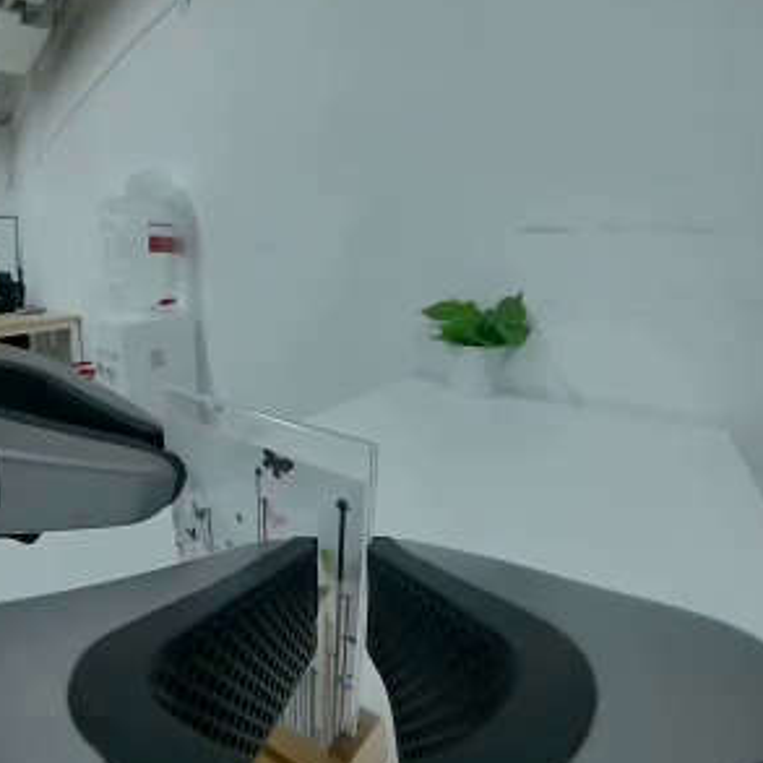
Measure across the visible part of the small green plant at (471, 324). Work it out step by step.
Actual span ~ 15.7 cm
Edge pixels: (440, 328), (528, 319)
Apparent span = sqrt((528 - 440)**2 + (328 - 319)**2) = 88 px
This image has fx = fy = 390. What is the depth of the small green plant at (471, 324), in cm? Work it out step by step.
Depth = focal length * actual span / apparent span = 390 * 15.7 / 88 = 69.6 cm
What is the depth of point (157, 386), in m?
1.213
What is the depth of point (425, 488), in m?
0.421
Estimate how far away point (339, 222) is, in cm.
89.5
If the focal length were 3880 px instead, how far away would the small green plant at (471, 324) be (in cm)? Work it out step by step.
Depth = focal length * actual span / apparent span = 3880 * 15.7 / 88 = 692.2 cm
